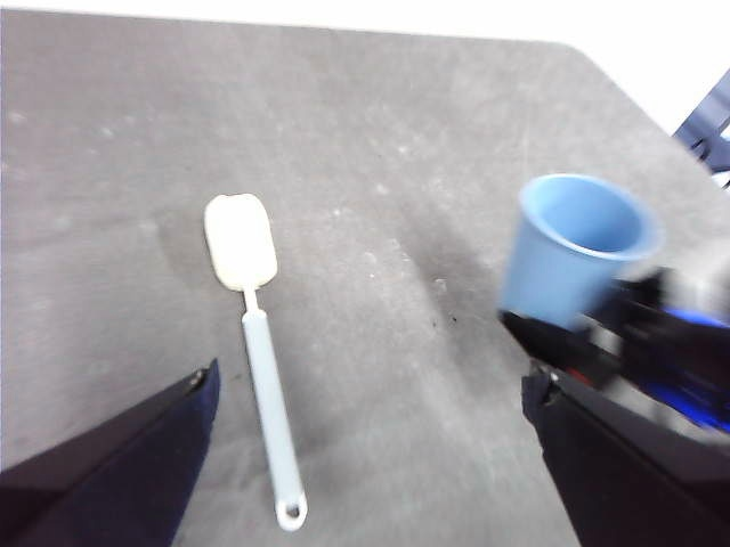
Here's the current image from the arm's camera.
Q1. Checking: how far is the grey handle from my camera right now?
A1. Approximately 35.5 cm.

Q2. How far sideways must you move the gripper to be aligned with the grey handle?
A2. Left: 5.7 cm.

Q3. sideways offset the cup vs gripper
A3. Right: 16.1 cm.

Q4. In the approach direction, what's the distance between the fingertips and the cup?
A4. Approximately 27.0 cm.

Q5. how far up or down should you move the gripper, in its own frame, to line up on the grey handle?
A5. Down: 19.7 cm.

